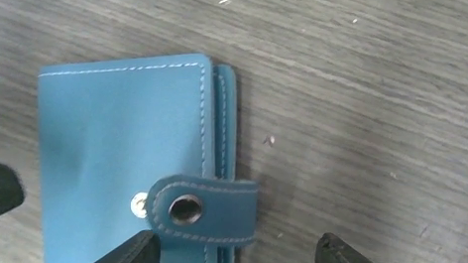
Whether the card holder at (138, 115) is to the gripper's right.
No
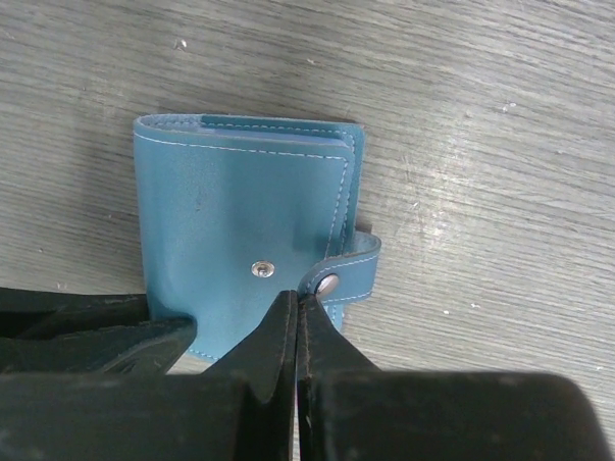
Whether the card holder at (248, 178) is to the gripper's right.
No
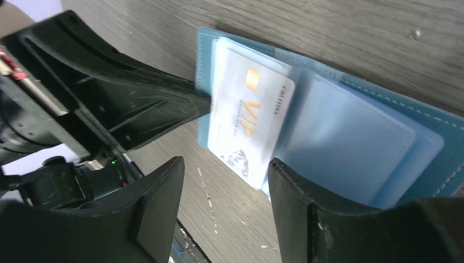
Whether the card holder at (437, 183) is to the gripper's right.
Yes
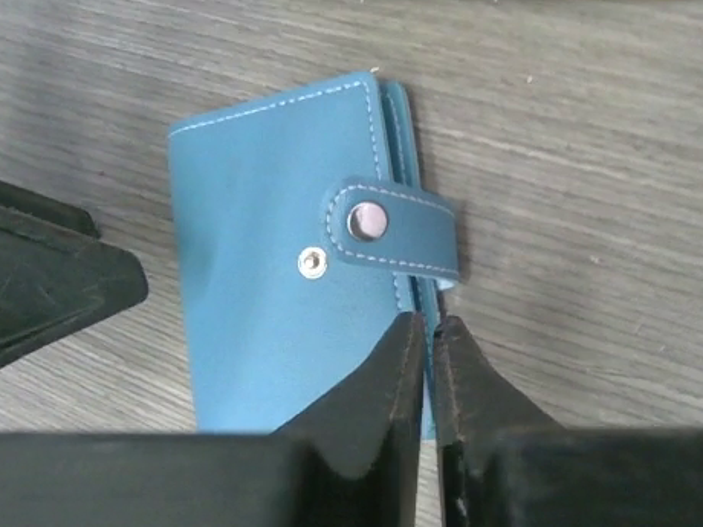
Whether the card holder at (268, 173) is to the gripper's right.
No
